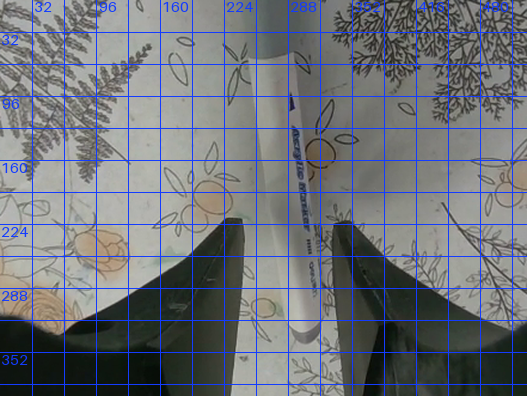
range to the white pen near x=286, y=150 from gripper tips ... 0.023 m
